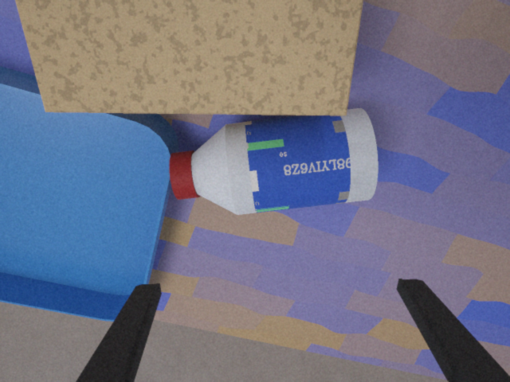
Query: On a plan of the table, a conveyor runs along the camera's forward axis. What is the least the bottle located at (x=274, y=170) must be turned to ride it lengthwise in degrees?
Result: 87°.
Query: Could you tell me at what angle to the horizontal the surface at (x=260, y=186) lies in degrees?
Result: 1°.
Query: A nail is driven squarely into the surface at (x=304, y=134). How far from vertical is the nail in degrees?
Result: 55°.
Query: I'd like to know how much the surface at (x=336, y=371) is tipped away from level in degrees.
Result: 90°.
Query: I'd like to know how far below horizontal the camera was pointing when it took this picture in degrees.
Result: 62°.
